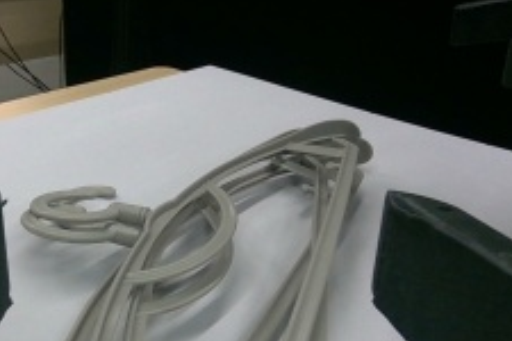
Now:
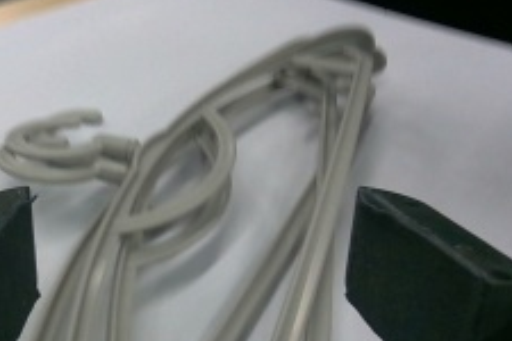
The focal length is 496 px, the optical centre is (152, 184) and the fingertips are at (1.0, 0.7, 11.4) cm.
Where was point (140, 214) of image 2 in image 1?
[151, 268]
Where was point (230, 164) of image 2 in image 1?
[232, 230]
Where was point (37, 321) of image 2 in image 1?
out of view
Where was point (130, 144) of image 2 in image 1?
[143, 211]
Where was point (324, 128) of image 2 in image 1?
[316, 205]
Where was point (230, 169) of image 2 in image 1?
[232, 235]
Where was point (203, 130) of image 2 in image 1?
[208, 203]
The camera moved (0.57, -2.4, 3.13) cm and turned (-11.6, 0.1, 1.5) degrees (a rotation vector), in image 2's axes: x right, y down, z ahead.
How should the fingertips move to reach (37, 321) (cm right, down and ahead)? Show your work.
Same point in image 1: out of view, so can't triangulate
Depth by eye ~ 22.2 cm
Right of the camera = (x - centre x) * depth / focal length = (37 - 152) * 22.2 / 496 = -5.1 cm
Down from the camera = (y - centre y) * depth / focal length = (321 - 184) * 22.2 / 496 = 6.1 cm
From the fingertips = (right, down, depth) - fingertips = (-5.1, 6.1, 22.2) - (1.0, 0.7, 11.4) = (-6.1, 5.4, 10.8) cm
Would the fingertips close on that exact spot? no
